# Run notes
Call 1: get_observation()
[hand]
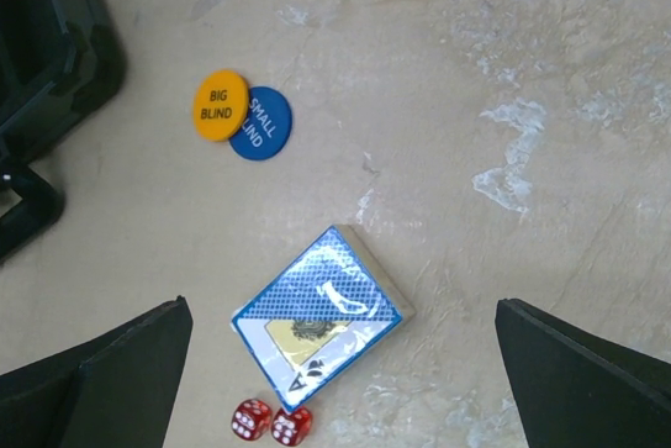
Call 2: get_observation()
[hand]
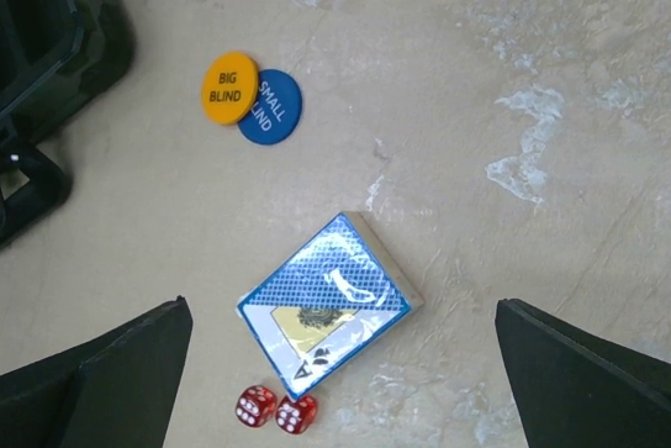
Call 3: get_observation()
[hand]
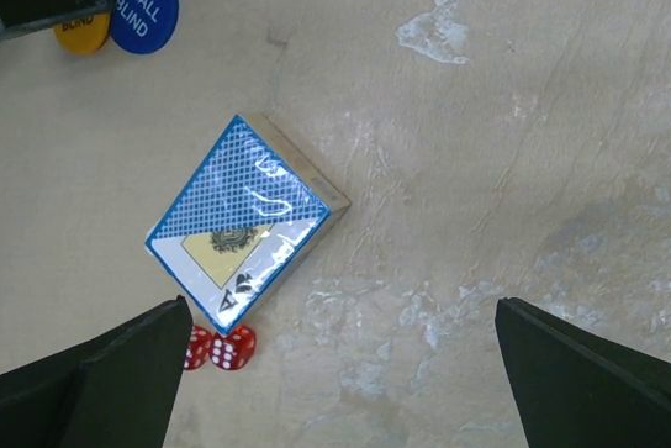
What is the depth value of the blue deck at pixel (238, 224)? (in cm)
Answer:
25.3 cm.
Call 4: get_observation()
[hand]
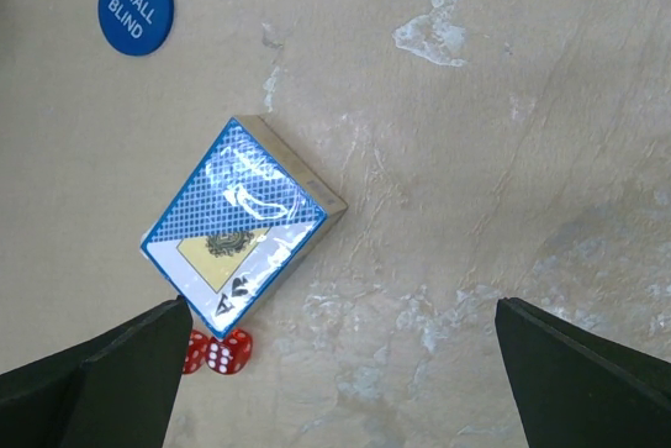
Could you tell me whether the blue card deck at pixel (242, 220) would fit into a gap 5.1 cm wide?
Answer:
Nope.
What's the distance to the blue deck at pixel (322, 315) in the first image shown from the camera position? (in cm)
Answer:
29.9 cm.
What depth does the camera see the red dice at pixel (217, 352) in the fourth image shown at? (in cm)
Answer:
27.0 cm.
